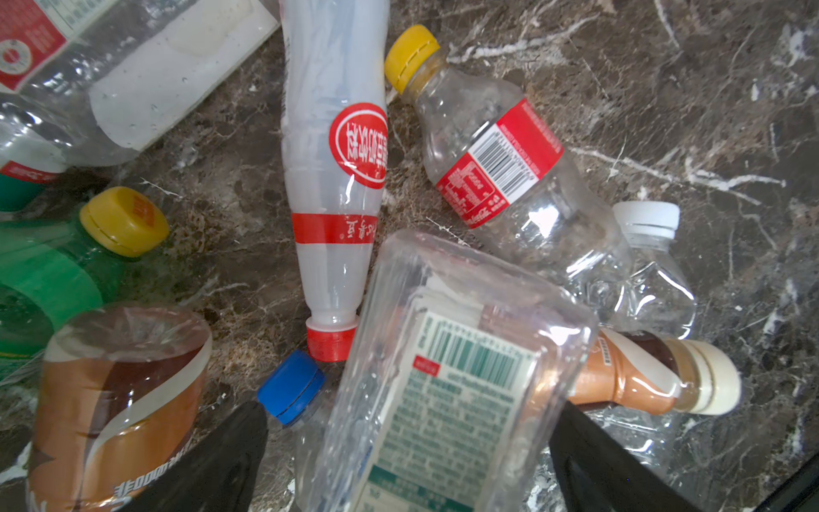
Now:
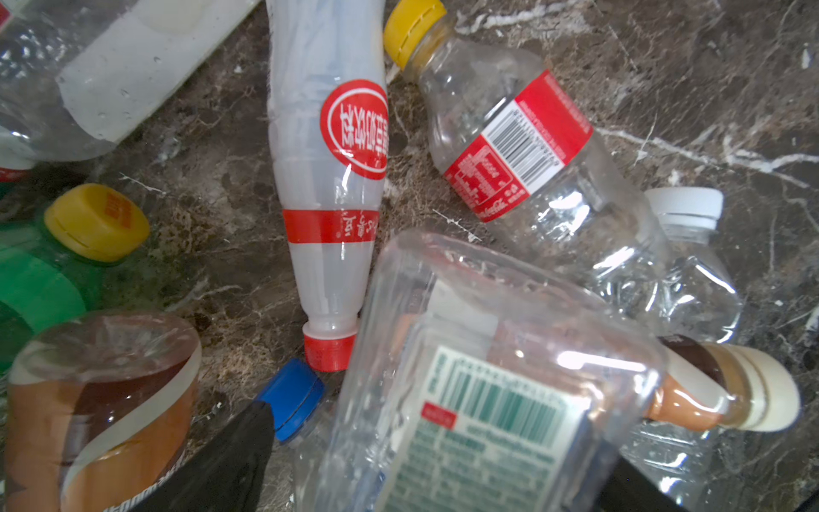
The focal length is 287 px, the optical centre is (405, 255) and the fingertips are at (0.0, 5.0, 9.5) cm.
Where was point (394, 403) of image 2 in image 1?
[392, 358]
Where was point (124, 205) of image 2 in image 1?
[148, 206]
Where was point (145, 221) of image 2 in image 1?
[165, 222]
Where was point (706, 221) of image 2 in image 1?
[666, 231]
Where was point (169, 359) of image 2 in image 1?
[186, 346]
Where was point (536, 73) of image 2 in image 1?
[515, 101]
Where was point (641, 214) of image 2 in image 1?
[606, 223]
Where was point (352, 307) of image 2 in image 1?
[352, 304]
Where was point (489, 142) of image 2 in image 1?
[474, 158]
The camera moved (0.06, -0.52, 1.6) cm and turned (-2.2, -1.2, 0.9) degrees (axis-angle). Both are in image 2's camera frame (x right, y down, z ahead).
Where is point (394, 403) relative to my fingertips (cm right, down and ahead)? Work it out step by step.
In image 1: (392, 358)
Lens distortion: small
Corrected for the turn = (392, 358) rotated by (2.2, 1.2, -0.9) degrees = (400, 346)
Parallax in y = 346 - 403 = -57 px
Pixels from centre = 346 - 255 = 91 px
Depth = (focal length * move down - pixels from centre * move ahead) / parallax = (287 * (-0.52) - 91 * 1.6) / (-57) = (-149.24 - 145.6) / (-57) = -294.84 / (-57) = 5.2 cm
Right of the camera: about -0.2 cm
Down from the camera: about 2.5 cm
From the fingertips = (right, down, depth) - fingertips = (-0.2, 2.5, 5.2) - (0.0, 5.0, 9.5) = (-0.2, -2.5, -4.3) cm
Is that point where the fingertips would close? no
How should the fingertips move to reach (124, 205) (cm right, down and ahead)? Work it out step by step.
In image 1: (148, 206)
Lens distortion: small
Corrected for the turn = (148, 206) rotated by (2.2, 1.2, -0.9) degrees = (156, 200)
Parallax in x = 156 - 124 = 32 px
Pixels from centre = 156 - 405 = -249 px
Depth = (focal length * move right - pixels from centre * move ahead) / parallax = (287 * 0.06 - (-249) * 1.6) / 32 = (17.22 - (-398.4)) / 32 = 415.62 / 32 = 13.0 cm
Right of the camera: about -12.8 cm
Down from the camera: about -2.1 cm
From the fingertips = (right, down, depth) - fingertips = (-12.8, -2.1, 13.0) - (0.0, 5.0, 9.5) = (-12.8, -7.1, 3.5) cm
Is that point where the fingertips would close? no
